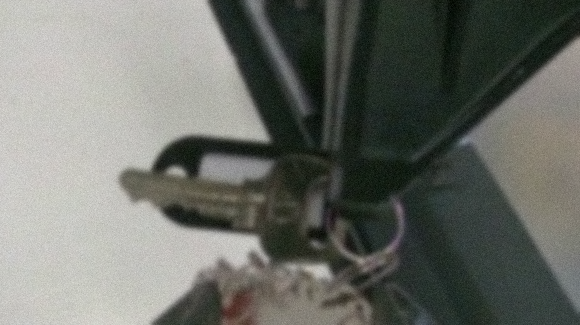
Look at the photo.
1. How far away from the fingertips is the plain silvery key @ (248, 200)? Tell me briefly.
My estimate: 25 mm.
